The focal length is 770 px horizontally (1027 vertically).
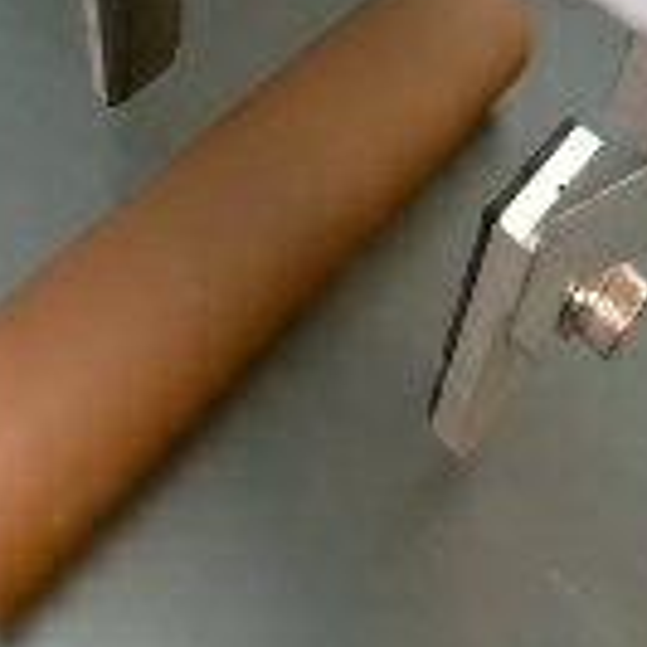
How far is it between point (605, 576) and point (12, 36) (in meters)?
0.163

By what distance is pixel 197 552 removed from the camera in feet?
0.419

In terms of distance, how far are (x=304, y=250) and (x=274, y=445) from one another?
27 millimetres

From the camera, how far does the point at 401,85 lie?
16.0 cm

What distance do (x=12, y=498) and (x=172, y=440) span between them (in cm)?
3.0

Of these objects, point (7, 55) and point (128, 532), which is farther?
point (7, 55)

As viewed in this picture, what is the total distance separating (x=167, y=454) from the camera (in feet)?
0.447

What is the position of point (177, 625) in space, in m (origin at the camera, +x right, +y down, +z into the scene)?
(-0.024, 0.037, 0.121)

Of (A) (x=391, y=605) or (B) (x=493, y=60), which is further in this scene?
(B) (x=493, y=60)

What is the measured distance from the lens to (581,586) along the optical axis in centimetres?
13.5

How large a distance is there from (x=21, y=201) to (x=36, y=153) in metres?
0.012

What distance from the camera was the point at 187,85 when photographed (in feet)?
0.610

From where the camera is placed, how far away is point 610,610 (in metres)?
0.133

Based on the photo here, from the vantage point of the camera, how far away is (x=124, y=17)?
13.7 centimetres

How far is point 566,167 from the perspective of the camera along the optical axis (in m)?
0.109

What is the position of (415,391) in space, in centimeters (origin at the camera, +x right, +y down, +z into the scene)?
(1.7, 1.0, 15.0)

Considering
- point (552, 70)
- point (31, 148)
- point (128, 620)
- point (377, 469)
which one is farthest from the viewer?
point (552, 70)

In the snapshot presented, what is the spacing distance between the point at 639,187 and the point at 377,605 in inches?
2.48

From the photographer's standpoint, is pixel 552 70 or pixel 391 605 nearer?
pixel 391 605

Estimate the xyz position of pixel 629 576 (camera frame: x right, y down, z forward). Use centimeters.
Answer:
(5.3, 3.3, 13.7)

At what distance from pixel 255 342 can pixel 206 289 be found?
0.013 m

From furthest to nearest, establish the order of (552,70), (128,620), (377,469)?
(552,70), (377,469), (128,620)

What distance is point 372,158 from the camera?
0.500ft
